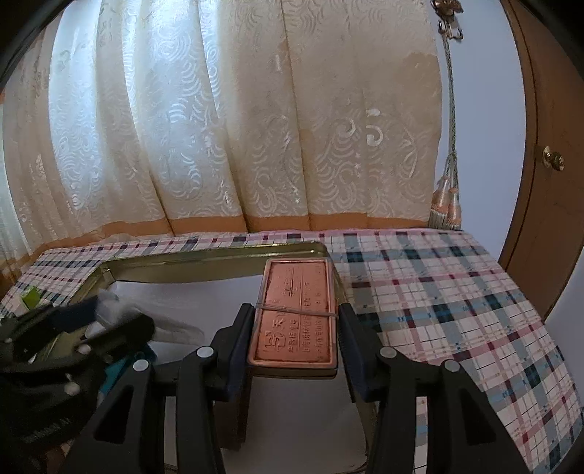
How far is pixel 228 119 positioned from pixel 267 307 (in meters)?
0.273

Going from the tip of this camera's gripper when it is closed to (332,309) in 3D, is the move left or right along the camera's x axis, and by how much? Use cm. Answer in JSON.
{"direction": "right", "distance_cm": 1.8}

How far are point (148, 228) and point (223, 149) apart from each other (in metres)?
0.217

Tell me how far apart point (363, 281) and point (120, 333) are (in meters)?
0.233

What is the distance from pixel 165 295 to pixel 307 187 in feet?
0.779

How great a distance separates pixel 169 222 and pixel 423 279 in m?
0.413

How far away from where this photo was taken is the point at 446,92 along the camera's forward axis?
0.242 metres

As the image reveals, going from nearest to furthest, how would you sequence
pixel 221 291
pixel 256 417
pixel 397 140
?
pixel 256 417 < pixel 221 291 < pixel 397 140

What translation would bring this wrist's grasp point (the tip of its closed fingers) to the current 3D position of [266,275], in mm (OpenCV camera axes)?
(-18, -22, 4)

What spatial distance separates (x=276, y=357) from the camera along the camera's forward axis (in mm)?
93

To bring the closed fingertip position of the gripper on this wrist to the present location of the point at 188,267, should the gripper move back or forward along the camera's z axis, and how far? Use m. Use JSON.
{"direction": "forward", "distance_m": 0.106}

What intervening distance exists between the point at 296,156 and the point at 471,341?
11.90 inches

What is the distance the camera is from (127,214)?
13.63 inches

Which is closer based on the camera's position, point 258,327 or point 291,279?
point 258,327

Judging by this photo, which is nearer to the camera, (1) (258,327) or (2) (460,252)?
(1) (258,327)

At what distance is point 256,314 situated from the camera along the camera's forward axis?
112mm

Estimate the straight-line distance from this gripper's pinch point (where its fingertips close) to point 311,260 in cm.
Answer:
3.4

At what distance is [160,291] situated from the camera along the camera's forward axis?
0.229m

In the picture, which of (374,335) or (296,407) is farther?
(296,407)

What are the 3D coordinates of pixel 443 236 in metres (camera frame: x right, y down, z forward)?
(0.249, -0.025, 0.314)

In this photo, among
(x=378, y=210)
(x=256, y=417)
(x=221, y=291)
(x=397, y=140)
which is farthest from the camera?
(x=378, y=210)

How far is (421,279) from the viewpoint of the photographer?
236 millimetres

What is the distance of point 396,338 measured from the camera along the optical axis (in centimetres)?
17.4

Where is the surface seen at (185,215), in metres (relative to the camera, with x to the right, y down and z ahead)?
(-0.187, -0.061, 0.351)

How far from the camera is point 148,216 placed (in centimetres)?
34.3

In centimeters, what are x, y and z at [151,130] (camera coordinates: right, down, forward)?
(-22.1, -18.7, 25.7)

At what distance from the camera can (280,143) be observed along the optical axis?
0.906 feet
